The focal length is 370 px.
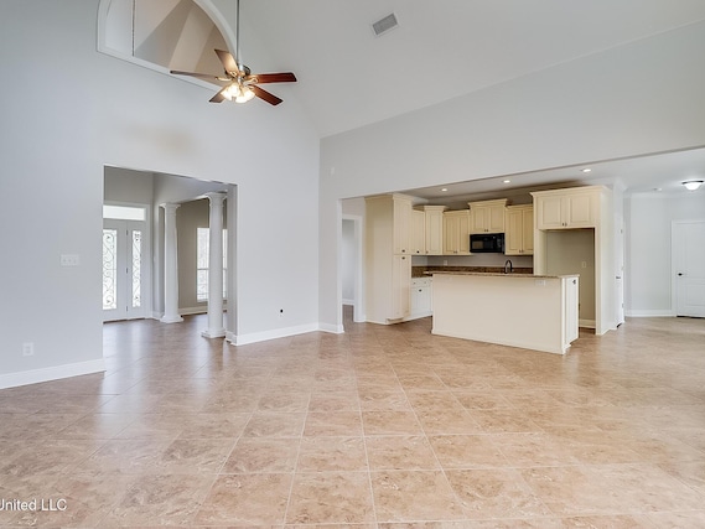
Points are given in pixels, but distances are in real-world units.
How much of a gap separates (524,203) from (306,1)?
5.54m

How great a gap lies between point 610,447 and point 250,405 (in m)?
2.62

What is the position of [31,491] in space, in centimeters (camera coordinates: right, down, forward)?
(-167, 118, 194)

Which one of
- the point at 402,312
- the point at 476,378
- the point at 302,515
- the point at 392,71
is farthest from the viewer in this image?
the point at 402,312

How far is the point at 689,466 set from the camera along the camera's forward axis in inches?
85.2

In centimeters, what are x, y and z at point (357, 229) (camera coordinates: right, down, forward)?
(10, -69, 737)

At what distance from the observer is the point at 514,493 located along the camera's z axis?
1915 millimetres

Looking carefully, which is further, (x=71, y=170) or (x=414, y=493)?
(x=71, y=170)

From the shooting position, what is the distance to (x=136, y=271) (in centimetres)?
767

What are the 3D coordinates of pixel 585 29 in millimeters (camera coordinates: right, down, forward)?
(2208, -2230, 3501)

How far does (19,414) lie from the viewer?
2.94 meters

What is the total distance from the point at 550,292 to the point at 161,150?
17.1ft

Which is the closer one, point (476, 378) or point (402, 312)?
point (476, 378)

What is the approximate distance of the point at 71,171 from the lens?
3885mm

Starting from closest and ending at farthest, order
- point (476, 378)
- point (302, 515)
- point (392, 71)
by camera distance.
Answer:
point (302, 515), point (476, 378), point (392, 71)

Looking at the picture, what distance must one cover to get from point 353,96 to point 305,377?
3.96 m

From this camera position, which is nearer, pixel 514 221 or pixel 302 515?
pixel 302 515

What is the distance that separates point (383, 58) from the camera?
15.3 ft

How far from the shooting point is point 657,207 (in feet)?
26.3

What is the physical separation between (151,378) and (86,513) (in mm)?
2222

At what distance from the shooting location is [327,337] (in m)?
5.79

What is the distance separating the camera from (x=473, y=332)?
554cm

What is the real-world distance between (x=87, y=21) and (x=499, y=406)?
557 centimetres
